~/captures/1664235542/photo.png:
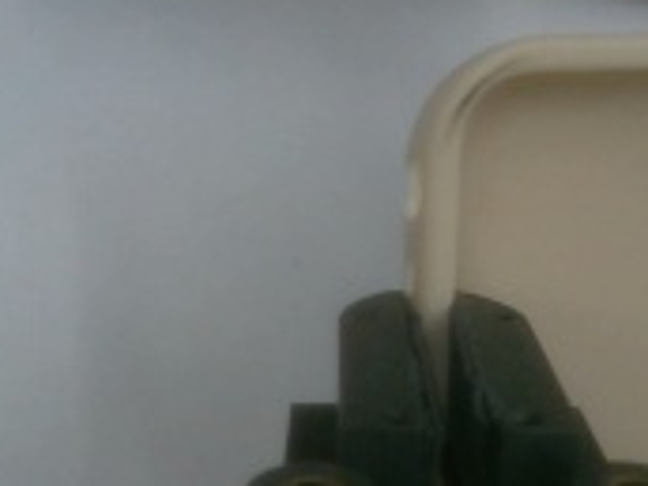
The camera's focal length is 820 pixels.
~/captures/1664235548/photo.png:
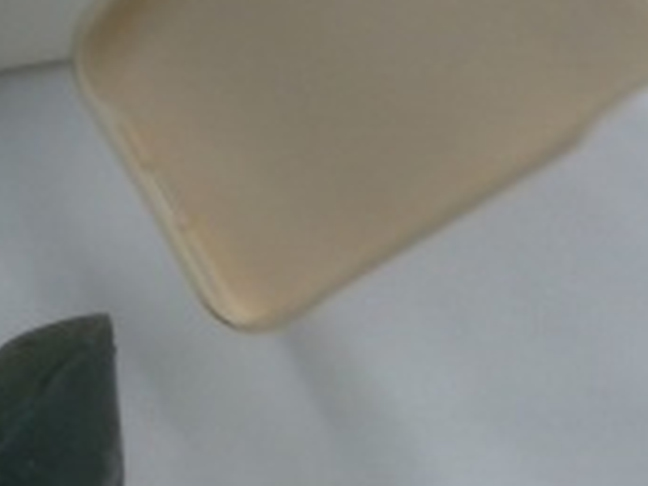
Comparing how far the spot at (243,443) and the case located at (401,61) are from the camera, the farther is the spot at (243,443).
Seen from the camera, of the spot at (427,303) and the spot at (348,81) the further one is the spot at (427,303).
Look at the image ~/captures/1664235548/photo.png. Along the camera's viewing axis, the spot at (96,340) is 8.8cm out.
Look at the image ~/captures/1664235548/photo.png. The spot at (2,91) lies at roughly 29.6cm from the camera.
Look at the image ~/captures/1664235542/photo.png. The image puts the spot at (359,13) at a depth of 26.4cm.
